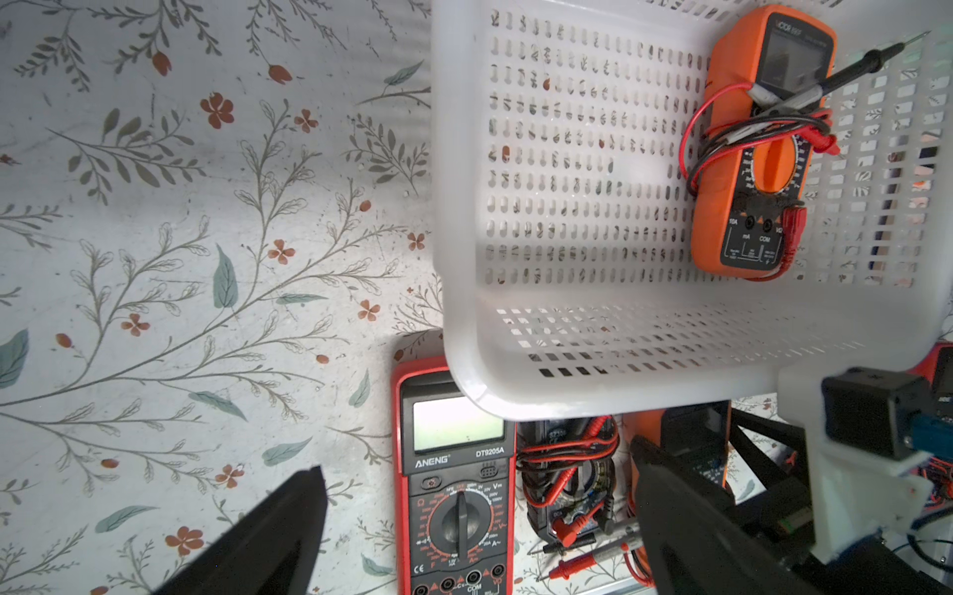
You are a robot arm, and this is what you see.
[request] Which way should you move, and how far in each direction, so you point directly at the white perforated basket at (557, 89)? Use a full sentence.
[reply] The offset is 6.0 cm to the right and 10.4 cm up.
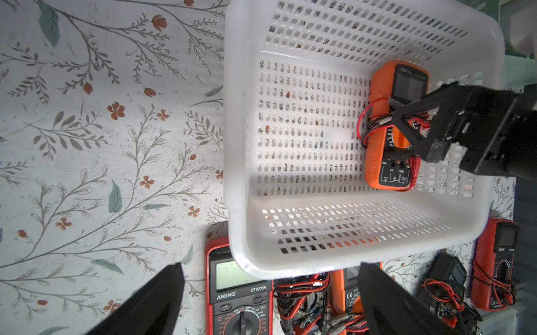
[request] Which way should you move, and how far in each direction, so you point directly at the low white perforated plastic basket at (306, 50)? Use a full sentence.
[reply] The offset is 5.2 cm to the right and 10.5 cm up.
